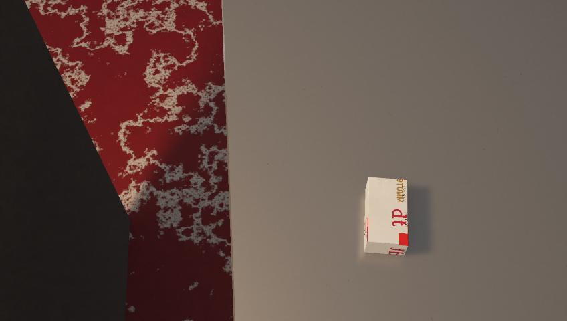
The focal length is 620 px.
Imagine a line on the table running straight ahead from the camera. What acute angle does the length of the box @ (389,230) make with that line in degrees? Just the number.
5
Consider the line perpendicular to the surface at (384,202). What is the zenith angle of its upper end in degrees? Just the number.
0
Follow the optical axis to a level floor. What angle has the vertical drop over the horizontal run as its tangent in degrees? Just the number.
59
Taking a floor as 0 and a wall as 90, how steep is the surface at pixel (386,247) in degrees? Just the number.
90
